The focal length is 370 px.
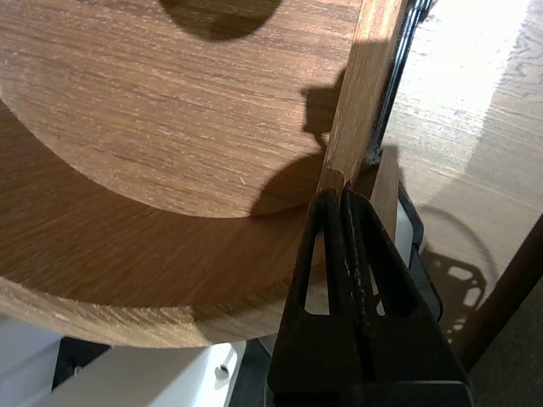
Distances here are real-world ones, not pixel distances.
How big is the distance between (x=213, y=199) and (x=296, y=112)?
0.078m

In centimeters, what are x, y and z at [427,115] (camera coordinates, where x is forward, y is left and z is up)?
(62.4, -27.5, 15.6)

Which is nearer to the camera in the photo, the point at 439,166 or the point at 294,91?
the point at 294,91

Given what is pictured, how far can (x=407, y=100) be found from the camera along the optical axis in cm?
62.7

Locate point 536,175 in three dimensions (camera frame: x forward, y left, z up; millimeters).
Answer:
(587, -453, 48)

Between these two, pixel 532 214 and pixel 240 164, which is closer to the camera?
pixel 240 164

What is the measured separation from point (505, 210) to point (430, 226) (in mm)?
133

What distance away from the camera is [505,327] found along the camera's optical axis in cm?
57.3

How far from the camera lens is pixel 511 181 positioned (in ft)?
1.984

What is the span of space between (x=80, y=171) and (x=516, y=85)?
631 millimetres

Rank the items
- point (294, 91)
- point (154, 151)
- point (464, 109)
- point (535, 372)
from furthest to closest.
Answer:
1. point (464, 109)
2. point (535, 372)
3. point (154, 151)
4. point (294, 91)

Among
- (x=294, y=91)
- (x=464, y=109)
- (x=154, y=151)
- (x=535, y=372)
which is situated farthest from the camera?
(x=464, y=109)

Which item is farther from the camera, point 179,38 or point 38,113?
point 38,113

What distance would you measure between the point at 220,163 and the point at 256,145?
0.090ft

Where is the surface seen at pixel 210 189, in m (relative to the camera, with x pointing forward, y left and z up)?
(0.236, 0.039, 0.009)

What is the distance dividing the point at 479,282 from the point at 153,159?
2.210 ft

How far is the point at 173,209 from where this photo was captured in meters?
0.248

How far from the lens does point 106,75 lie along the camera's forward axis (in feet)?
0.780

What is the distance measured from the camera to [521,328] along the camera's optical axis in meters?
0.525

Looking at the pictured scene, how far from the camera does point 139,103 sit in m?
0.237

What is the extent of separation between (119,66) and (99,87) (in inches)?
0.84

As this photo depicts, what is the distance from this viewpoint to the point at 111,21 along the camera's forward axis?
22.4cm

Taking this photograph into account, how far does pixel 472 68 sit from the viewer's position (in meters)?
0.576
